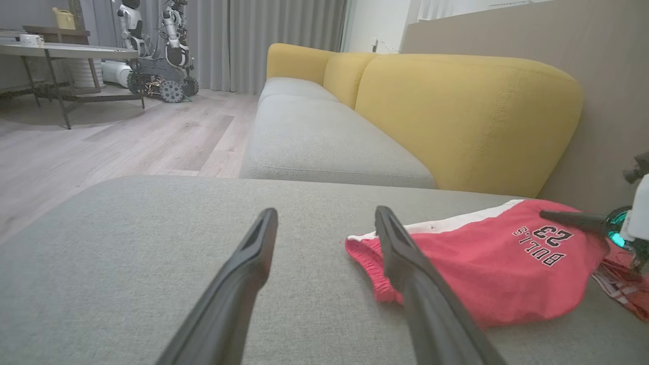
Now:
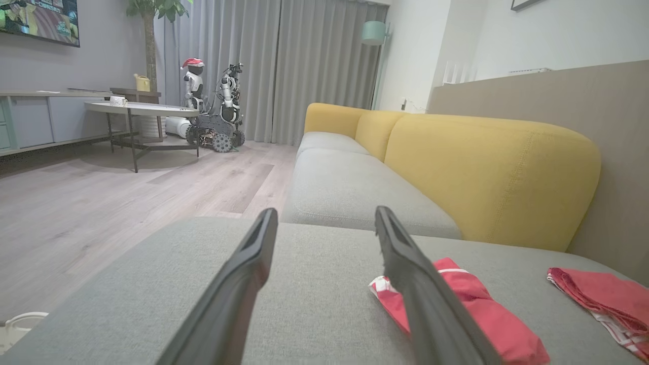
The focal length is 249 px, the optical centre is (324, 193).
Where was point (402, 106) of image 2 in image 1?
[374, 48]
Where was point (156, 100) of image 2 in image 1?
[85, 41]
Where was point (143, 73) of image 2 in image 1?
[65, 7]
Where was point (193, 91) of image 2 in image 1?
[131, 29]
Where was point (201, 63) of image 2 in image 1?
out of view
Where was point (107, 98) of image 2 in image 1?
[18, 38]
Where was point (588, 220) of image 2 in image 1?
[561, 165]
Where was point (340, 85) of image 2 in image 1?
[305, 23]
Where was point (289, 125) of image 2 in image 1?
[250, 71]
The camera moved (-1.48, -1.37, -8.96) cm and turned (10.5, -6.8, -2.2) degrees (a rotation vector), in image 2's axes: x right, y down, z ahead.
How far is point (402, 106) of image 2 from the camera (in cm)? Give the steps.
In image 1: (374, 48)
Lens distortion: small
With the camera's turn undone = (374, 48) rotated by (-10.5, 6.8, 2.2) degrees = (405, 103)
Disparity in x = 405 - 402 = 3 px, too small to triangulate
Depth by eye ≈ 239.3 cm
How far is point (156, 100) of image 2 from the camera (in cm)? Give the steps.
In image 1: (85, 41)
Lens distortion: too large to triangulate
Depth by eye ≈ 266.1 cm
